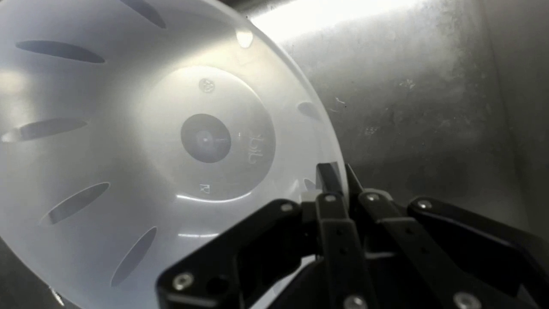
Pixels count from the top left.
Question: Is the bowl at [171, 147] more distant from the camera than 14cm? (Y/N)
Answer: Y.

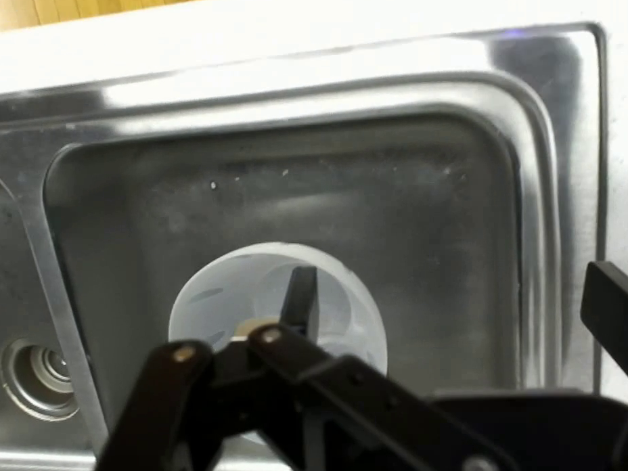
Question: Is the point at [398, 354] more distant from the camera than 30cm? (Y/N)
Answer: Y.

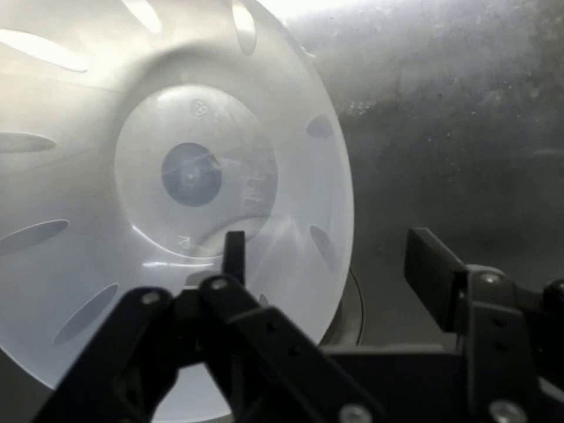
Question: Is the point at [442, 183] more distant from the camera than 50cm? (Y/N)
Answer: N.

